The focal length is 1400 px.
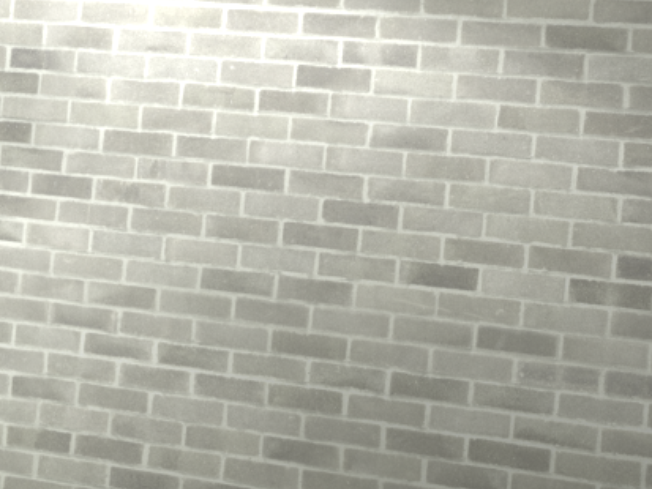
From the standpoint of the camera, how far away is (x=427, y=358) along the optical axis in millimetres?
4478

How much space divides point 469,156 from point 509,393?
748mm

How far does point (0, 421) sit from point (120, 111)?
116 centimetres

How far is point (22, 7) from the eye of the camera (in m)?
4.91

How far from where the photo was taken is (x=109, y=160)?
481cm

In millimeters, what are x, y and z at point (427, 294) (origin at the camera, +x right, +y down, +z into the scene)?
(322, 156, 4478)

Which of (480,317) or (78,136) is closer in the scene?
(480,317)

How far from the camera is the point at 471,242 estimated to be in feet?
14.5

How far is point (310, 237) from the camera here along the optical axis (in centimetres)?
459

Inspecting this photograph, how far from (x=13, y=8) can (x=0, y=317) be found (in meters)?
1.09

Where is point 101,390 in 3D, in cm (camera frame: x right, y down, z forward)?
(-76, 49, 483)

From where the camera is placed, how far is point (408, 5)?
448cm

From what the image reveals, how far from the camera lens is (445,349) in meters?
4.46

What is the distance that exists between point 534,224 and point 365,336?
656mm

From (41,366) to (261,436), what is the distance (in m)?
0.83

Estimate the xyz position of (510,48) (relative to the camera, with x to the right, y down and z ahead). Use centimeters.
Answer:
(58, -62, 438)

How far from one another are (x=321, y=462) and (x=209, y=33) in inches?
57.7

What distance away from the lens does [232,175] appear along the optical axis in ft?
15.3

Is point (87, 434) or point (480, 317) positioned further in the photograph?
point (87, 434)

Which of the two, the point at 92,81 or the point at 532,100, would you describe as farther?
the point at 92,81

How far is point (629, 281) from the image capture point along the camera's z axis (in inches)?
169
